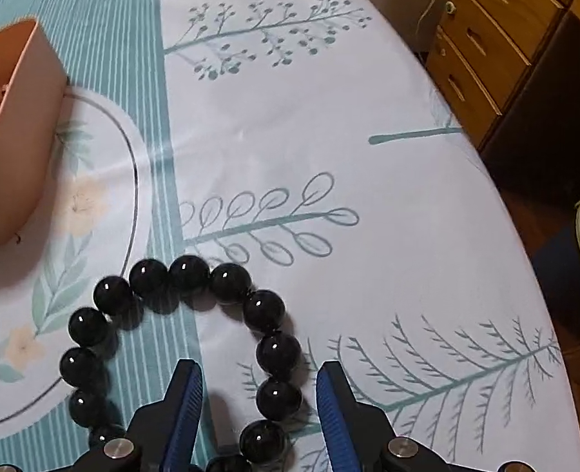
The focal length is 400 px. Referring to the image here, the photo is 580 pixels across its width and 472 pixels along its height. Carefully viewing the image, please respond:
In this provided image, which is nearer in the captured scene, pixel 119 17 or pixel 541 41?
pixel 119 17

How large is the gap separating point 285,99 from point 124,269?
0.126m

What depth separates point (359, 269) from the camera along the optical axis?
173mm

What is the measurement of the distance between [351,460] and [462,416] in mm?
95

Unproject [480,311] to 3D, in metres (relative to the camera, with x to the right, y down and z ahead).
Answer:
(0.088, 0.032, 0.165)

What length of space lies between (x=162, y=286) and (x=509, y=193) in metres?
1.201

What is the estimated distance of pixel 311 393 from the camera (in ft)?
0.491

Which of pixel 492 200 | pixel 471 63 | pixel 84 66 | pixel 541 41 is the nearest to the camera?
pixel 492 200

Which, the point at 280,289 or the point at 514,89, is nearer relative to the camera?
the point at 280,289

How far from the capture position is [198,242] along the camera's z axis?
0.177 metres

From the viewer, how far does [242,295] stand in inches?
6.25

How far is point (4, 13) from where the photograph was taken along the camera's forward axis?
297 millimetres

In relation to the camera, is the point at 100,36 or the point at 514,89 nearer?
the point at 100,36

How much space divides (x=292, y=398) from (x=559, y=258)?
3.179 ft

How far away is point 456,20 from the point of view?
0.935 m

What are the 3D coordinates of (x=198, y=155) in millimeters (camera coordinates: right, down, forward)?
(-47, -42, 198)

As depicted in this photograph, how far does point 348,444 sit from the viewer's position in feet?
0.268

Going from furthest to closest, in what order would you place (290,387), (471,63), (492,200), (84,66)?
(471,63) > (84,66) > (492,200) > (290,387)

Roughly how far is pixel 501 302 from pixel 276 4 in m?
0.249

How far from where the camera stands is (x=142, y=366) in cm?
15.2

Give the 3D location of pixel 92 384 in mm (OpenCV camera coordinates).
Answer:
(-83, 62, 143)

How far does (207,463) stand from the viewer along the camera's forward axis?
0.136 meters

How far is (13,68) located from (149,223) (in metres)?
0.182
